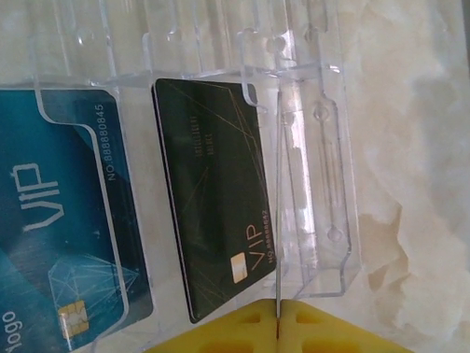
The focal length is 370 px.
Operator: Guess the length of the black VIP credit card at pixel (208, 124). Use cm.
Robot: around 8.4 cm
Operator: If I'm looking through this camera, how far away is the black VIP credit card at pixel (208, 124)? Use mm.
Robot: around 136 mm
